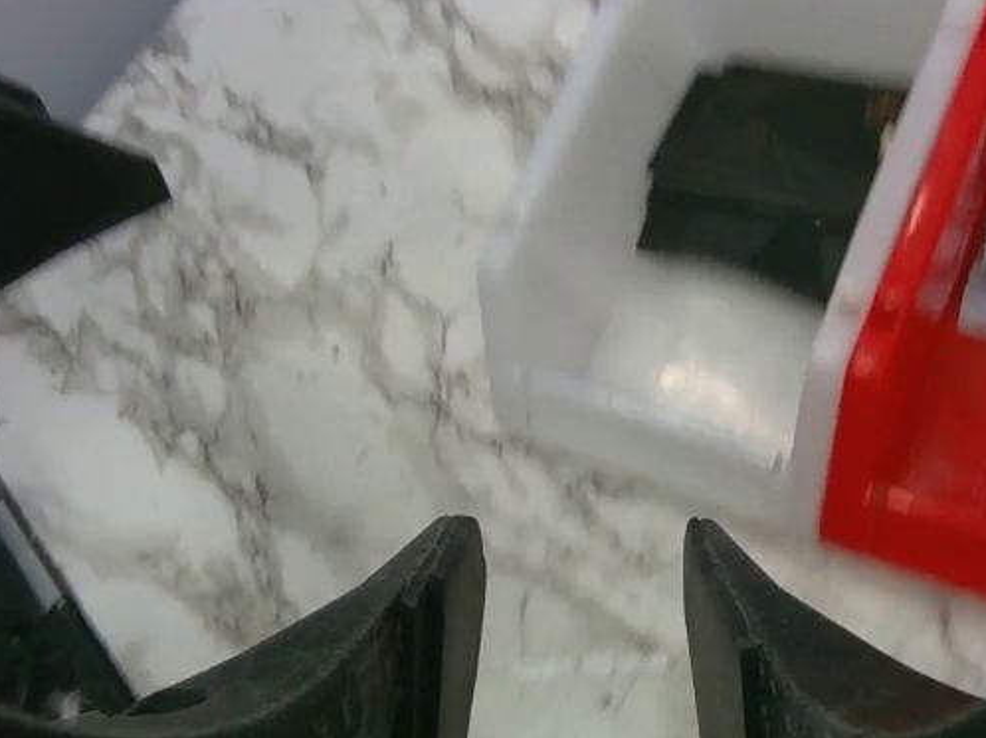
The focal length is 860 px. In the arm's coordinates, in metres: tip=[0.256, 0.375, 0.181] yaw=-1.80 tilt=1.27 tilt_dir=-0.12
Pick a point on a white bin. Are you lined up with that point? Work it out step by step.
White bin: pixel (666, 369)
Spot straight below the gripper: (746, 650)
Offset right in the image ≈ -0.023 m
Offset up in the image ≈ 0.104 m
Image right, in the arm's axes = (cos(yaw), sin(yaw)) = (cos(-1.80), sin(-1.80)) = (-0.227, -0.974)
Image up, in the arm's axes = (-sin(yaw), cos(yaw)) = (0.974, -0.227)
Move = offset right * image right + offset up * image up = -0.023 * (-0.227, -0.974) + 0.104 * (0.974, -0.227) = (0.107, -0.001) m
New position = tip + move = (0.256, 0.375) + (0.107, -0.001) = (0.363, 0.374) m
Length of the move = sqrt(0.107^2 + (-0.001)^2) = 0.107 m
Lined up (within 0.02 m)? 0.107 >= 0.02, so no
